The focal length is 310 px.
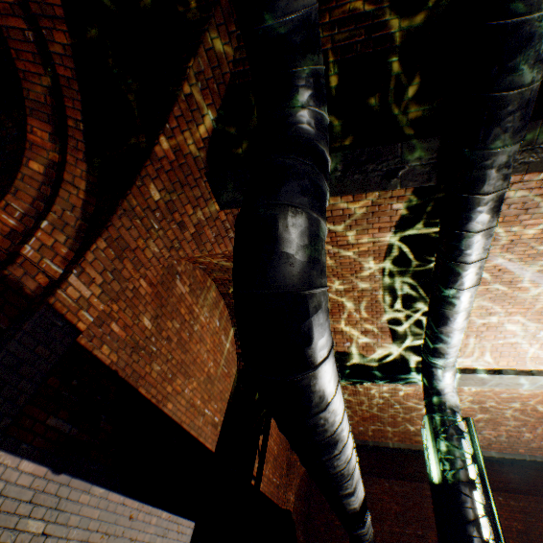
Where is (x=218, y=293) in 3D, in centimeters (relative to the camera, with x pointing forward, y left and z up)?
(633, 109, -44)

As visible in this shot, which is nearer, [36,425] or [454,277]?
[36,425]

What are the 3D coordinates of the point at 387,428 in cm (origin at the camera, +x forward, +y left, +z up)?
(960, -366, -496)

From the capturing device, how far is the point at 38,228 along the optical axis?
2877mm

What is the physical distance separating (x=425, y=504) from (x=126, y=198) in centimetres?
1569

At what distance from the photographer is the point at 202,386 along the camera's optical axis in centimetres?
557

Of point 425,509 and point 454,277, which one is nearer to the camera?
point 454,277

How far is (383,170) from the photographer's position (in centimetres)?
344

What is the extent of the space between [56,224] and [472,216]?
4.34m

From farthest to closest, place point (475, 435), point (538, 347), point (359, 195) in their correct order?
point (538, 347), point (475, 435), point (359, 195)

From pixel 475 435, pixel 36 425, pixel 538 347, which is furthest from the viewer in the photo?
pixel 538 347

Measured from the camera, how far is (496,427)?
27.8ft

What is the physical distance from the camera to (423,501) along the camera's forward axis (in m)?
12.4

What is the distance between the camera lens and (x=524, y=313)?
5.21 meters

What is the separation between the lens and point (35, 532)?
2.79 m

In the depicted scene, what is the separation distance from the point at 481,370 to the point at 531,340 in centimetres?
109

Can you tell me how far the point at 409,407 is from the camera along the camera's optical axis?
28.4ft

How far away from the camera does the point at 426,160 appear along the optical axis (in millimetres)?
3277

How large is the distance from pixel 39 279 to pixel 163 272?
190 cm

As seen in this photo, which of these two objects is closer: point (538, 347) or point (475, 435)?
point (475, 435)

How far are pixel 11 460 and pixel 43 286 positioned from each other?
1.47 m

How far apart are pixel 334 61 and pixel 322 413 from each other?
10.7ft

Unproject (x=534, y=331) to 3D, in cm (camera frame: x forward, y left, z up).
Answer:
(538, -474, -108)
